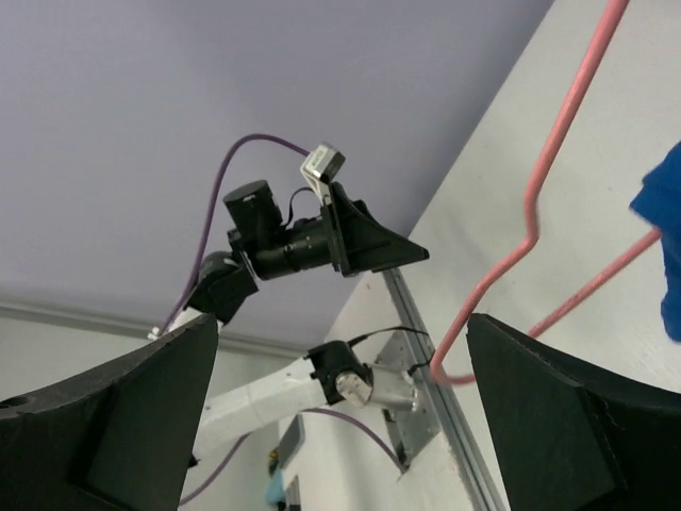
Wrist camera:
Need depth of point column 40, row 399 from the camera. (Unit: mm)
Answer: about 74 mm
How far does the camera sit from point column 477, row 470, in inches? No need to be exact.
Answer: about 20 in
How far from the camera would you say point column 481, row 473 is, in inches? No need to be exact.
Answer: about 20 in
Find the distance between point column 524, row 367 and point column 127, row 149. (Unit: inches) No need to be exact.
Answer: about 27 in
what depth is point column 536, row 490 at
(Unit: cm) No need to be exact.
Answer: about 10 cm
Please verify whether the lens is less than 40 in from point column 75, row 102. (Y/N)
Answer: Y
